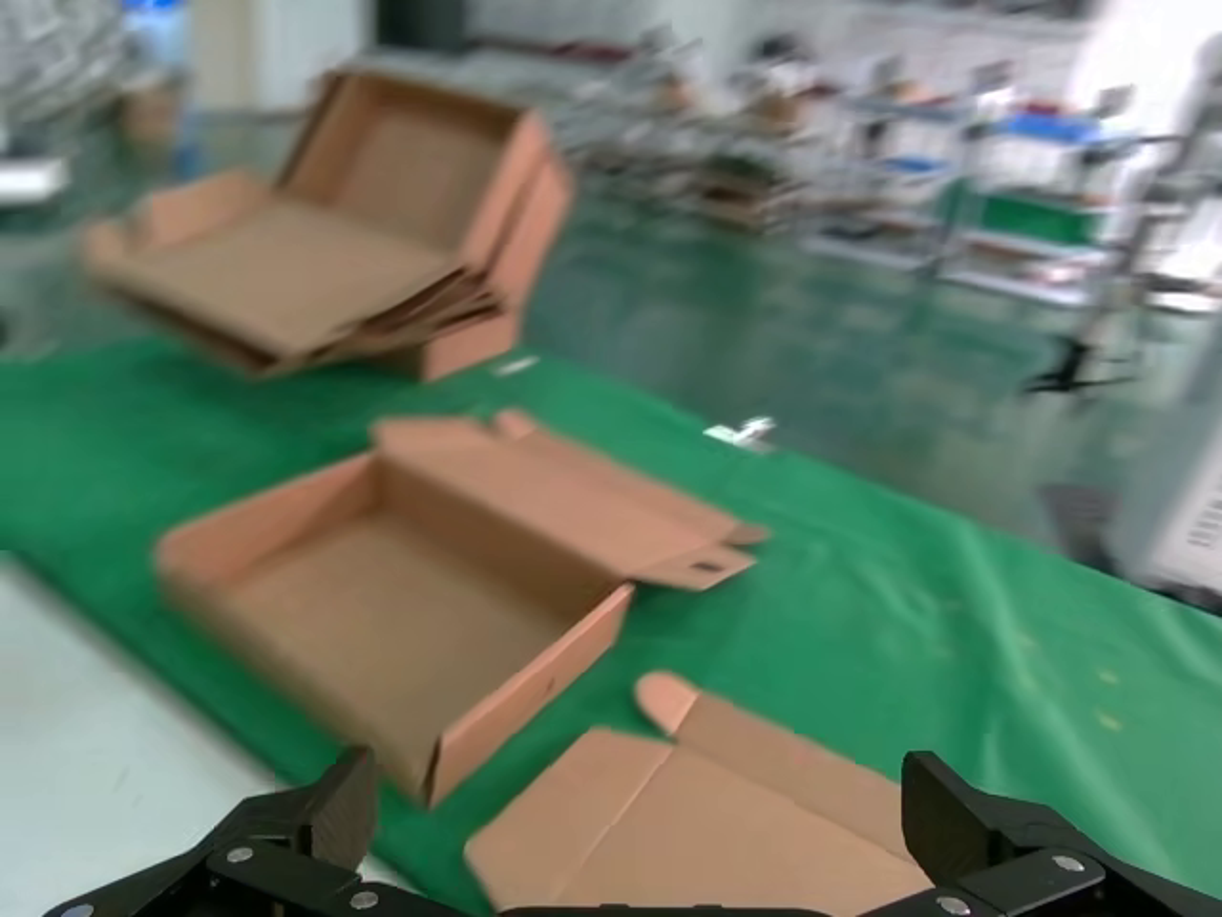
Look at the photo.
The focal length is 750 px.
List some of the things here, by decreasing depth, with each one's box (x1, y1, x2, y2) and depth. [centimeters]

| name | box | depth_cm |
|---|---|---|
| brown cardboard box | [750, 92, 810, 134] | 501.2 |
| brown cardboard box | [118, 71, 183, 155] | 484.1 |
| brown cardboard box | [378, 313, 521, 382] | 90.5 |
| brown cardboard box | [491, 153, 575, 311] | 87.5 |
| flattened cardboard box | [84, 71, 571, 374] | 83.2 |
| brown cardboard box | [281, 71, 571, 273] | 82.4 |
| brown cardboard box | [158, 413, 766, 802] | 53.2 |
| brown cardboard box | [468, 674, 930, 915] | 40.9 |

